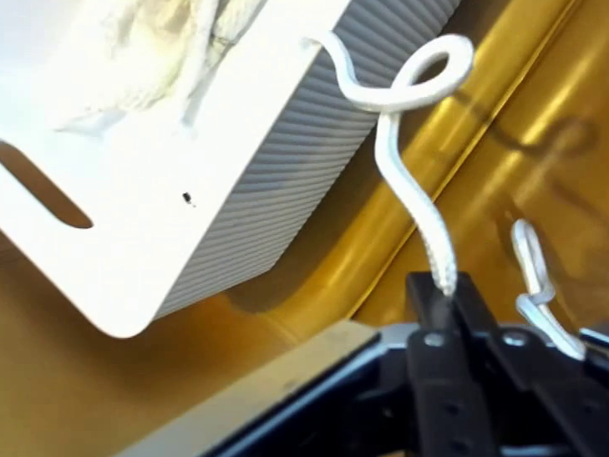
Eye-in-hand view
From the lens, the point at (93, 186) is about 0.444 meters away.
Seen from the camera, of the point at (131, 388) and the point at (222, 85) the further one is the point at (222, 85).
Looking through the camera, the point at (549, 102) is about 0.390 meters away.
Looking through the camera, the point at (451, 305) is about 0.153 meters away.
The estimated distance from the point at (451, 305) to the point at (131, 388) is 0.262 meters.
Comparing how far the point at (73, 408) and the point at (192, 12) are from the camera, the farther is the point at (192, 12).
